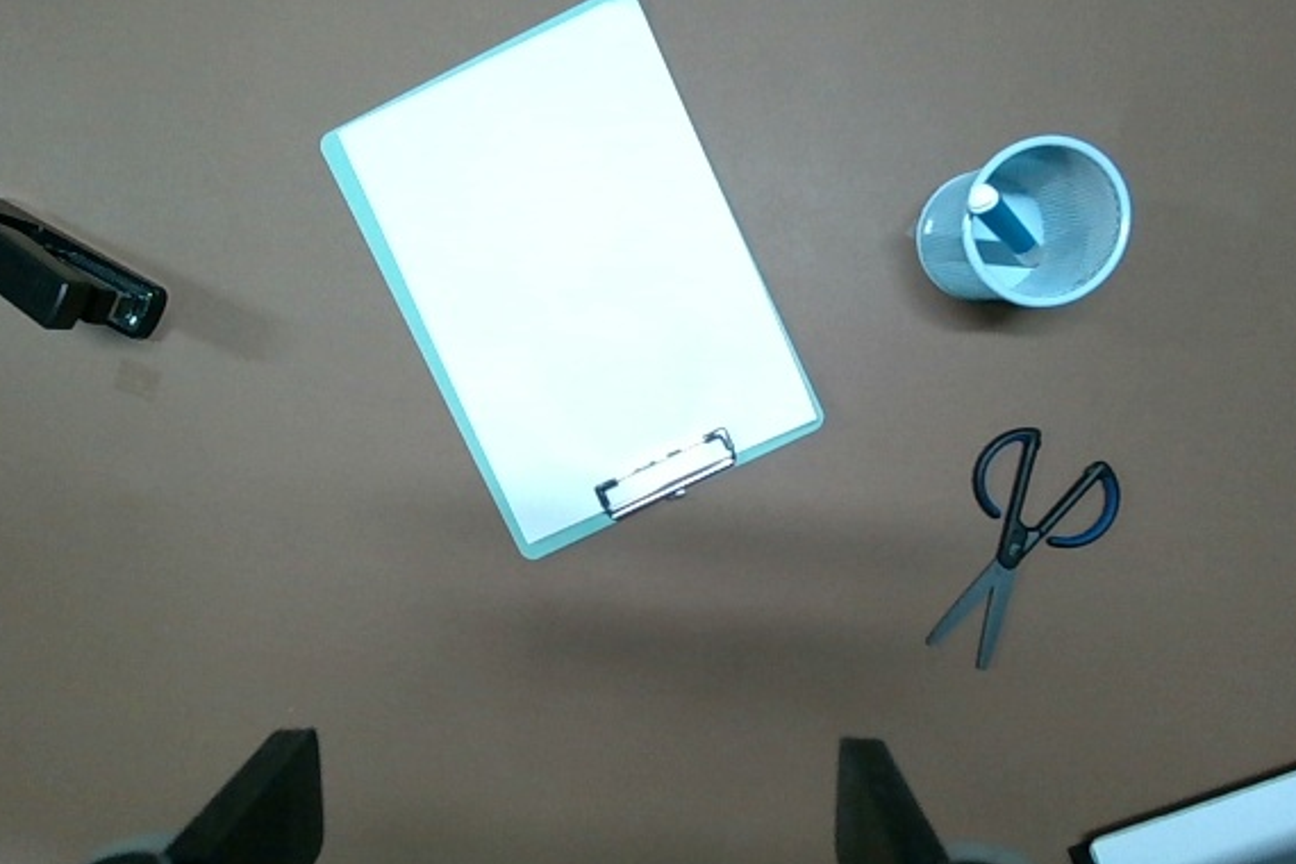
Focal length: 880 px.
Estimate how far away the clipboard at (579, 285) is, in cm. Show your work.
Physical size ≈ 30.8 cm
Edge pixels: (472, 60), (679, 493)
Apparent size = √((679 − 472)² + (493 − 60)²) = 480 px
Depth = focal length × physical size / apparent size = 880 × 30.8 / 480 = 56.5 cm
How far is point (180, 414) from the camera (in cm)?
59.1
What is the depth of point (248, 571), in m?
0.601
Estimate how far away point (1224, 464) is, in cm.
57.2
